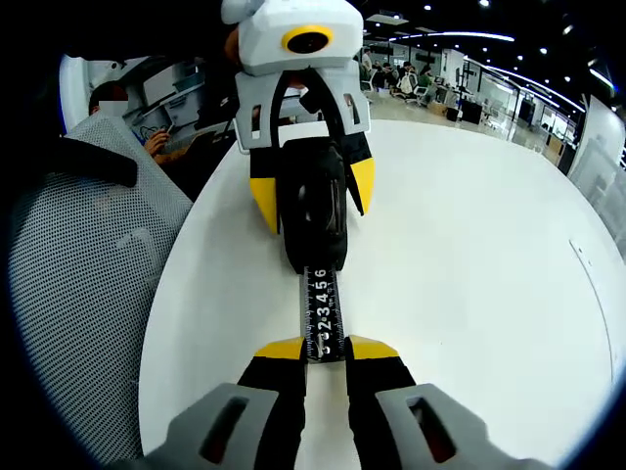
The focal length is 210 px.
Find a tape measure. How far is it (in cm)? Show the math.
Location: (323, 310)
Endpoints: (304, 315), (340, 314)
Apparent span = √((340 - 304)² + (315 - 314)²) = 36 px
True span ≈ 2.3 cm
Depth = focal length × true span / apparent span = 210 × 2.3 / 36 = 13.4 cm
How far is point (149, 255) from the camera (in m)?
0.177
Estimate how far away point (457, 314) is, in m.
0.126
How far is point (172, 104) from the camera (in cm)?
81.7
